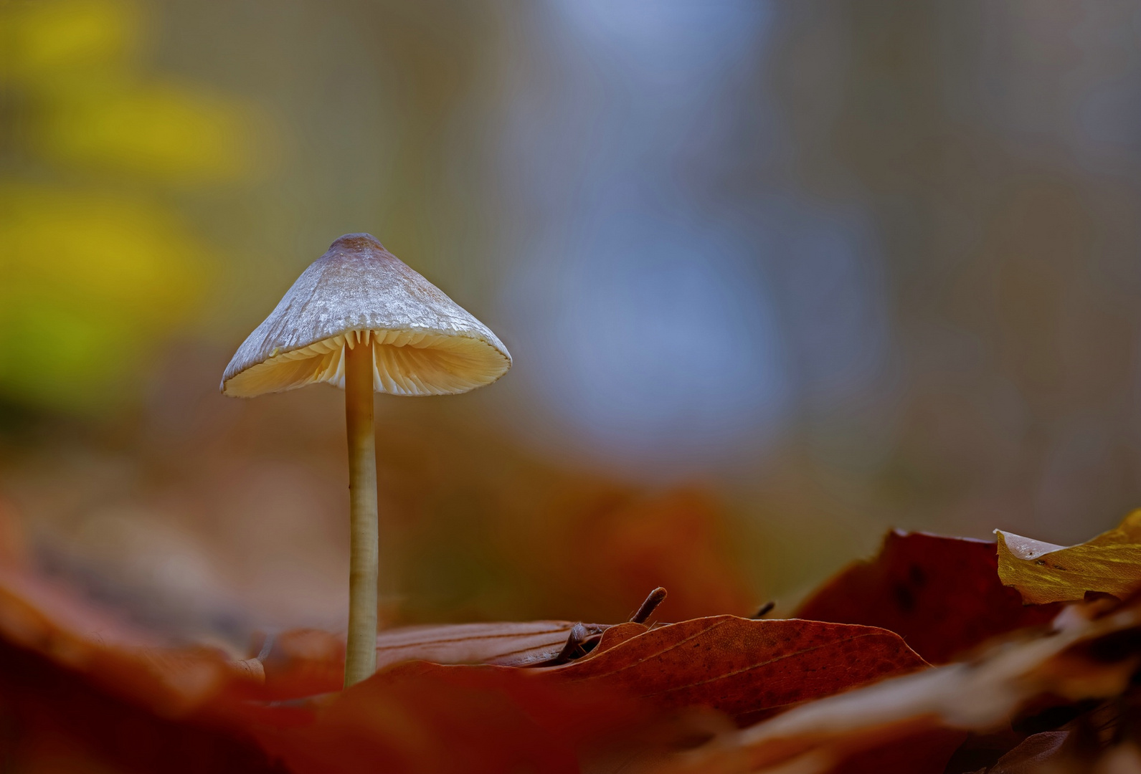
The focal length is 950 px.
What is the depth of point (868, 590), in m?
0.146
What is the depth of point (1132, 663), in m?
0.090
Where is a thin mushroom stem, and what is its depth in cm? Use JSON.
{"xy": [362, 509], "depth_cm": 14.6}
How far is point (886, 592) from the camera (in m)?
0.143
